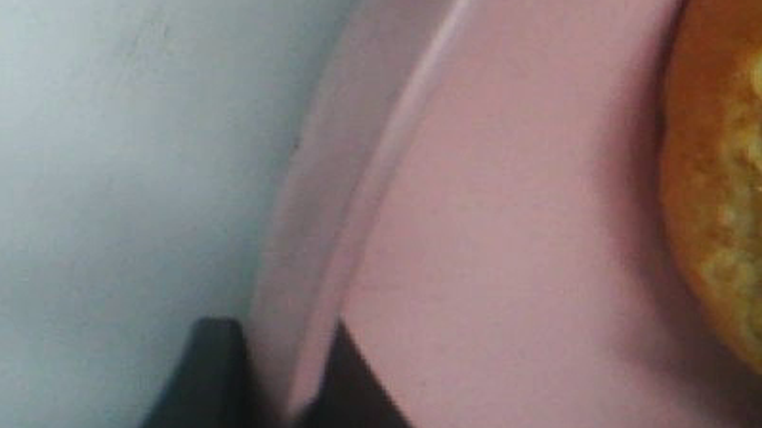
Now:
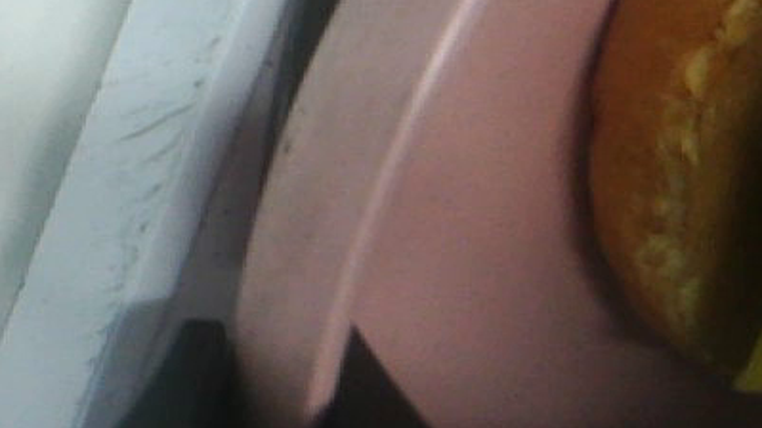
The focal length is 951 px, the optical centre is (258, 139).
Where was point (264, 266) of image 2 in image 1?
moved
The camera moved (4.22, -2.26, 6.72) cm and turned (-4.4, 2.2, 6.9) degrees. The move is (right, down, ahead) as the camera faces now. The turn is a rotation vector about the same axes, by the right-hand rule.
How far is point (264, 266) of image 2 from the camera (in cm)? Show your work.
Match in image 1: it moved, so can't triangulate
Estimated depth ≈ 10.5 cm
